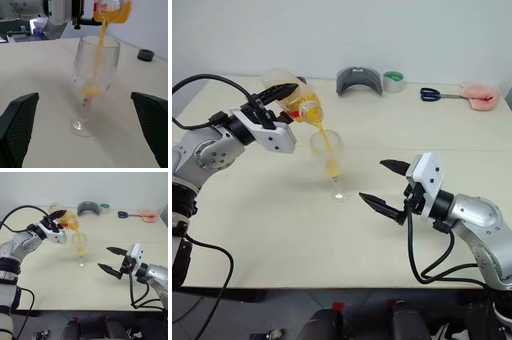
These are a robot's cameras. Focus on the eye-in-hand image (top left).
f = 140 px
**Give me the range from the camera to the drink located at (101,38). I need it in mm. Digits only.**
200

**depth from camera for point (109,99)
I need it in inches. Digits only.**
14.2

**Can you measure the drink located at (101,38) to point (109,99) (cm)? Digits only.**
19.6

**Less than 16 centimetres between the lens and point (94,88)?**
no

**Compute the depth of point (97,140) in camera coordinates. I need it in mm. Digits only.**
256

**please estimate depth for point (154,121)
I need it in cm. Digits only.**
8.0

